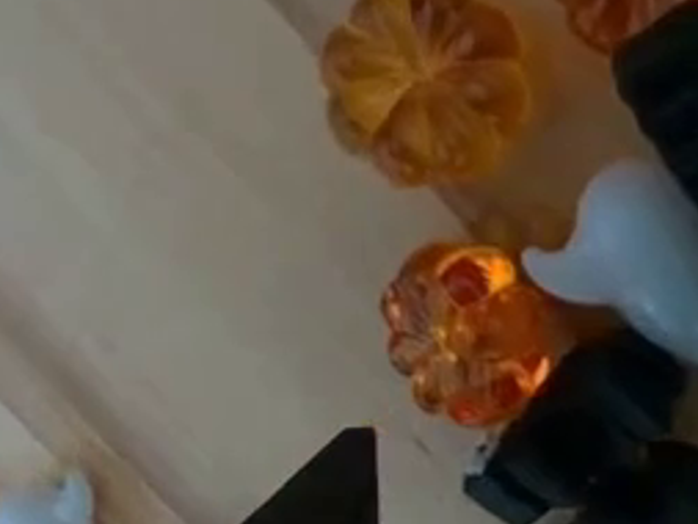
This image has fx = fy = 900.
**Question:** Estimate how far from the lens the spot at [177, 246] is.
**Answer:** 13.7 centimeters.

**Question:** distance from camera to the spot at [282, 111]?
**Answer:** 12.1 centimeters.

**Question:** Tell me the distance from the viewpoint to the spot at [517, 119].
**Answer:** 9.8 centimeters.

**Question:** please estimate depth for the spot at [561, 183]
**Answer:** 10.5 centimeters.

**Question:** quick check: the spot at [304, 23] or the spot at [600, 252] closer to cam?
**Answer:** The spot at [600, 252].

**Question:** Quick one: depth of the spot at [646, 351]?
**Answer:** 9.8 centimeters.

**Question:** How far would I have to move to get from the spot at [177, 246] to the spot at [282, 111] in a straight line?
**Answer:** 2.9 centimeters.

